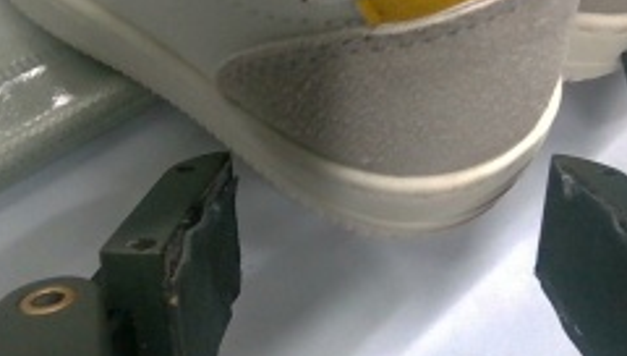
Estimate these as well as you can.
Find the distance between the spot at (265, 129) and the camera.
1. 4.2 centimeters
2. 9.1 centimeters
2
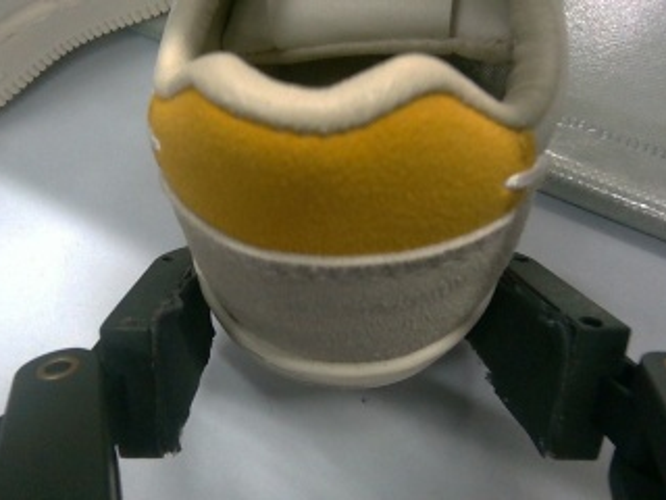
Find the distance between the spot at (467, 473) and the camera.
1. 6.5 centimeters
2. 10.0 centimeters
2
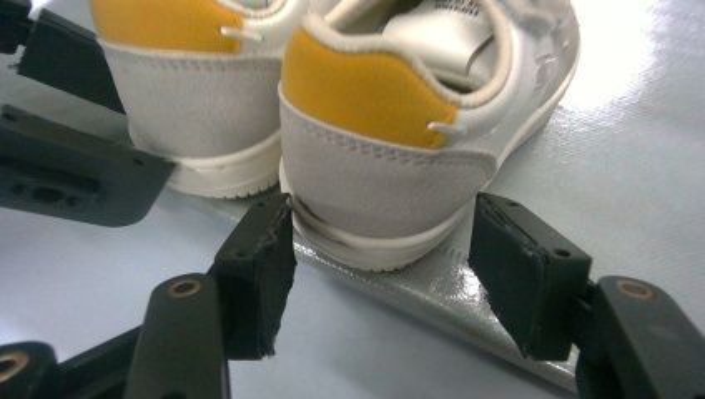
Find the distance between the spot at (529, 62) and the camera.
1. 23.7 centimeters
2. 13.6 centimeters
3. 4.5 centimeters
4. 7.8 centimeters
4
